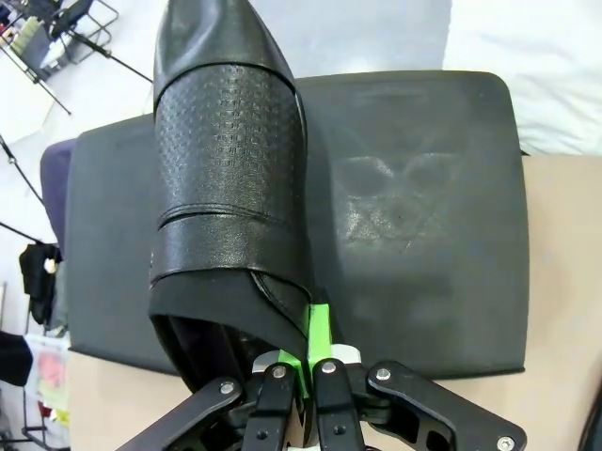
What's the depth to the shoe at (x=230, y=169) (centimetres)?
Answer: Approximately 12.4 cm.
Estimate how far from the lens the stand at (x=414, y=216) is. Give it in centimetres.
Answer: Approximately 24.5 cm.
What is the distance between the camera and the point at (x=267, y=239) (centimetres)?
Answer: Approximately 12.4 cm.
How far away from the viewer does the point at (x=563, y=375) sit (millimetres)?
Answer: Approximately 249 mm.
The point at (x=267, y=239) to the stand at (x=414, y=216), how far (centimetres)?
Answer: Approximately 15.5 cm.
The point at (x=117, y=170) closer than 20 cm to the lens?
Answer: No.
